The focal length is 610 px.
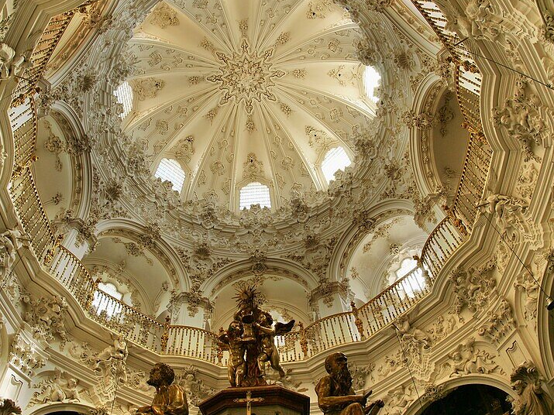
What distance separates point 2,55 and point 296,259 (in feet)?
44.6

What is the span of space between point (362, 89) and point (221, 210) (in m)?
7.63

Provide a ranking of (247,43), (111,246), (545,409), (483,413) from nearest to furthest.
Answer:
1. (545,409)
2. (483,413)
3. (111,246)
4. (247,43)

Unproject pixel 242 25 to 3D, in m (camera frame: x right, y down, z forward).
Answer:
(-1.51, -7.84, 26.22)

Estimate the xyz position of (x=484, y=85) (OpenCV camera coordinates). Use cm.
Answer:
(455, -268, 1344)

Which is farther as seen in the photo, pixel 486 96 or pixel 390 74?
pixel 390 74

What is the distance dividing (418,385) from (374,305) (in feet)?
13.2

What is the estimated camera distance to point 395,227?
71.6ft

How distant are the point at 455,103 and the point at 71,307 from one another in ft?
42.1

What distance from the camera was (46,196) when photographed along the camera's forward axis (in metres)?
19.2

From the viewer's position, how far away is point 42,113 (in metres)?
17.6

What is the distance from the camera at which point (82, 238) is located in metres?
19.1

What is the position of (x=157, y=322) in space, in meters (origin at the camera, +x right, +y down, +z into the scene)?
(-3.85, 3.71, 19.60)

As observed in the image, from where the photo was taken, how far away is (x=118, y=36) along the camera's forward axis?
2093cm

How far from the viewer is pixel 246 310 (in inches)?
443

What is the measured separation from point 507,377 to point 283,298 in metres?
10.6

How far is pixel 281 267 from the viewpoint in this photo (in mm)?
22925

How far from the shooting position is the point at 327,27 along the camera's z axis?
25.0m

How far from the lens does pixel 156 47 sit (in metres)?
24.8

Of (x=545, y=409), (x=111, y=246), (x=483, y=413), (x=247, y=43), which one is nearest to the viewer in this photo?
(x=545, y=409)

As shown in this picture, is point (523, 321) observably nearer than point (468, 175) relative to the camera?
Yes

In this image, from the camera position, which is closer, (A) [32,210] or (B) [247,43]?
(A) [32,210]

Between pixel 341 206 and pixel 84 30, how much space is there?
11.0 metres
